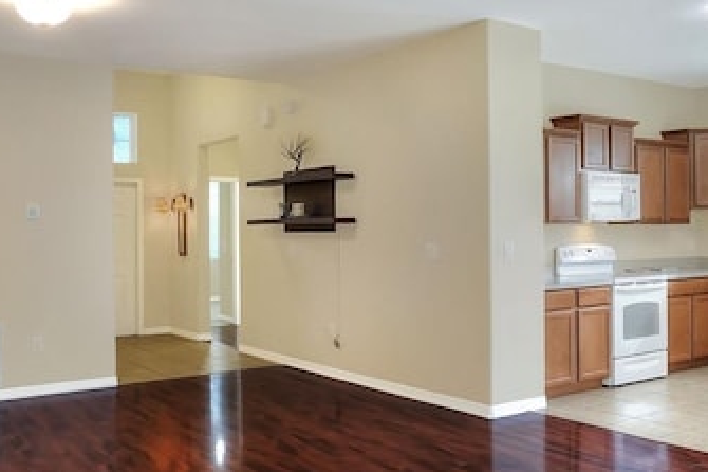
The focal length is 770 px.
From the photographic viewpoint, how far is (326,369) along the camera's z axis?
670cm

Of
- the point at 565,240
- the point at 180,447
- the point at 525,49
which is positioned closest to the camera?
the point at 180,447

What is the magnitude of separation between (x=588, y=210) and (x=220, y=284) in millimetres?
5824

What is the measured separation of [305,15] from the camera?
4978 mm

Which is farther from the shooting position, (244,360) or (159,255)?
(159,255)

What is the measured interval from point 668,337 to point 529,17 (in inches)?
120

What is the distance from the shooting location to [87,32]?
5344 millimetres

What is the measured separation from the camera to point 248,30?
5.33 metres

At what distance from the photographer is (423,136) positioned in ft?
18.5

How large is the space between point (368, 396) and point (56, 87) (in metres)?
3.48

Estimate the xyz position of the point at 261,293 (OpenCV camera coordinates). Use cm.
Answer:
(-92, 57, 769)

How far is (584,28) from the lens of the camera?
5418mm

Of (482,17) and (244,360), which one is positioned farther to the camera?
(244,360)

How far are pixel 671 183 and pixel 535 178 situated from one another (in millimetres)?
2404

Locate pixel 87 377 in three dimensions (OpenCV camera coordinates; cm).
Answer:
(-216, 115, 631)

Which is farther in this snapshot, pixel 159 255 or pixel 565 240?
pixel 159 255

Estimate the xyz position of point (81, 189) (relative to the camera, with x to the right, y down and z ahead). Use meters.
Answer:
(-2.20, -0.37, 6.30)

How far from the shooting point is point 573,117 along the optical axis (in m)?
6.27

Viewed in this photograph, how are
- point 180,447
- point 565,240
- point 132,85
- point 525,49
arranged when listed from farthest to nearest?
point 132,85 → point 565,240 → point 525,49 → point 180,447

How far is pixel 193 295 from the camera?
358 inches

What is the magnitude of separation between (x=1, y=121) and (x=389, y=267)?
318 cm

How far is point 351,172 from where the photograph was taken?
6.39 m

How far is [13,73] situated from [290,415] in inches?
134
